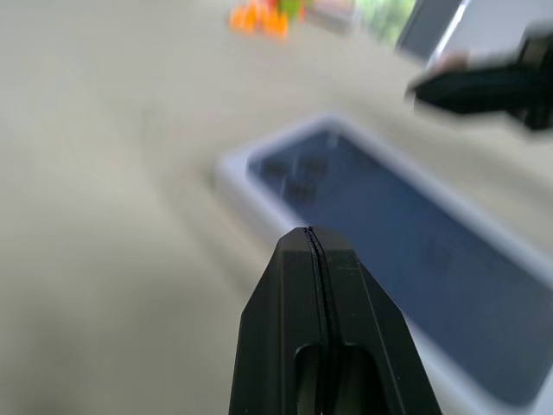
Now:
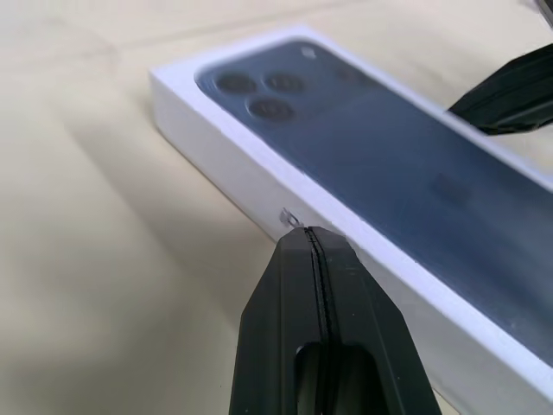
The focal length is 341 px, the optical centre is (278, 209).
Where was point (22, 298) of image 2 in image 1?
[146, 277]
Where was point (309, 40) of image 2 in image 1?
[340, 124]
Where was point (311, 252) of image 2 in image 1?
on the gripper
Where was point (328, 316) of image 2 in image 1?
on the gripper
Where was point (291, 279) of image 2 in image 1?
on the gripper
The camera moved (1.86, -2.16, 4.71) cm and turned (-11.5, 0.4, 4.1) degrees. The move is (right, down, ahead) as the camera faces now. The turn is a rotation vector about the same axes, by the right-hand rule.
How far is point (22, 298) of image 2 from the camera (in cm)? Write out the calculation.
Same point in image 1: (146, 277)
Lens distortion: too large to triangulate
Estimated depth ≈ 9.4 cm
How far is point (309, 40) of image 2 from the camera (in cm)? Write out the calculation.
Same point in image 1: (340, 124)
Lens distortion: small
Corrected for the turn = (340, 124) rotated by (11.5, -0.4, -4.1) degrees = (333, 42)
Parallax in x = 333 - 309 = 24 px
Pixels from centre = 333 - 278 = 55 px
Depth = (focal length * move right - pixels from centre * move ahead) / parallax = (341 * 1.86 - 55 * 4.71) / 24 = (634.26 - 259.05) / 24 = 375.21 / 24 = 15.6 cm
